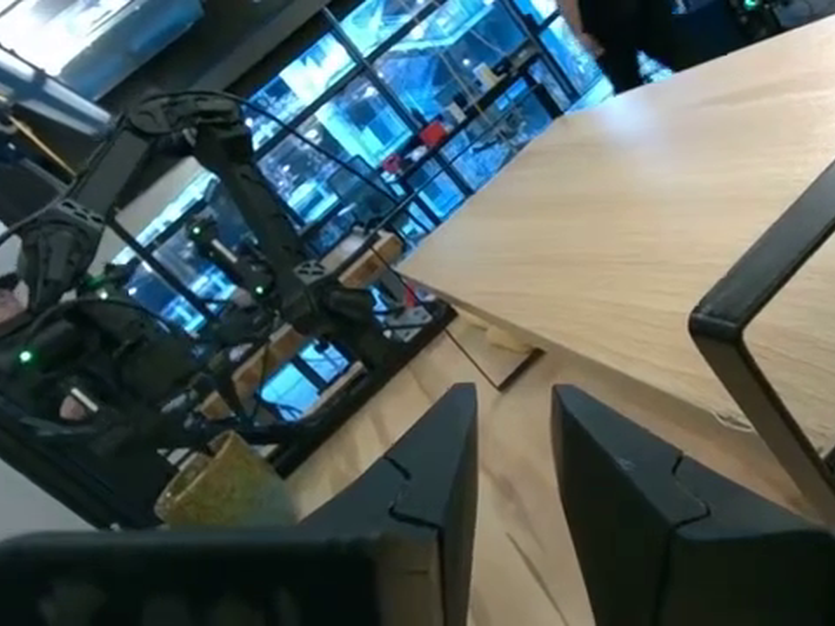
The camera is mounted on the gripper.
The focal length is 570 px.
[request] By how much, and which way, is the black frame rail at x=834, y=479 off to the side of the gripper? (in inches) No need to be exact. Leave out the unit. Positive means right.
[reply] +2
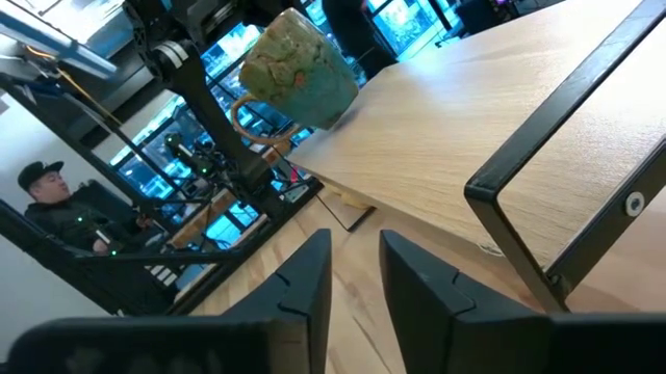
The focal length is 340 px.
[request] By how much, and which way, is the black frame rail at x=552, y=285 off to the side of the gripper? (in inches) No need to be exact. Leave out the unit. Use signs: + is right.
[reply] +2
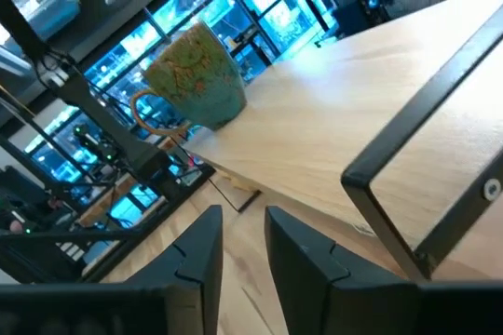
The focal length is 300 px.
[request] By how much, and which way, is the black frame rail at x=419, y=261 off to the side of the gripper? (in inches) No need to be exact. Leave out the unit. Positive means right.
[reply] +2
